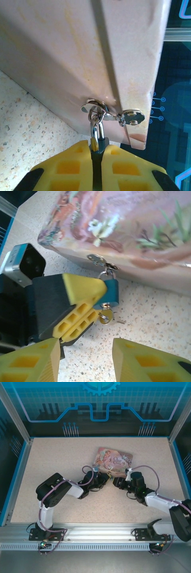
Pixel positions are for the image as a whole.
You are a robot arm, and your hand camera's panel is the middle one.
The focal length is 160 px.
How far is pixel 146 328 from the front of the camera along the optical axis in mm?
175

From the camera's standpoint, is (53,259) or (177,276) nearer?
(177,276)

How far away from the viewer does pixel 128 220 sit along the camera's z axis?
0.127 m

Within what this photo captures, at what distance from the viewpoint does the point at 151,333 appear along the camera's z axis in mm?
170

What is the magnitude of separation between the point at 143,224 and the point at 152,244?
0.80 inches

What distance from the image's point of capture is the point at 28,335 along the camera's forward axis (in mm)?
129

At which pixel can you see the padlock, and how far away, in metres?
(110, 292), 0.141 metres

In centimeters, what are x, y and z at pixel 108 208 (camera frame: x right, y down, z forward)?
(1.2, -7.3, 14.7)

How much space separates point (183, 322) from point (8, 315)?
0.161m

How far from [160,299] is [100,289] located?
0.255 feet

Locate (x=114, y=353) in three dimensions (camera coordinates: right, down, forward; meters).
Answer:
(0.011, 0.039, 0.093)

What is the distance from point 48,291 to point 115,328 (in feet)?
0.338

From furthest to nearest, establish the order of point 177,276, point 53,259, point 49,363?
point 53,259 > point 177,276 > point 49,363

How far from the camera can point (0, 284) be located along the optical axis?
130 mm

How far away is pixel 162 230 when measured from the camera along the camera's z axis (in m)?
0.106

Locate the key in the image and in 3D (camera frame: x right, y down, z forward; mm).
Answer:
(106,315), at (9, 26, 138)

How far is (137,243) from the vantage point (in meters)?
0.115

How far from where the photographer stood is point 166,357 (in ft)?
0.227
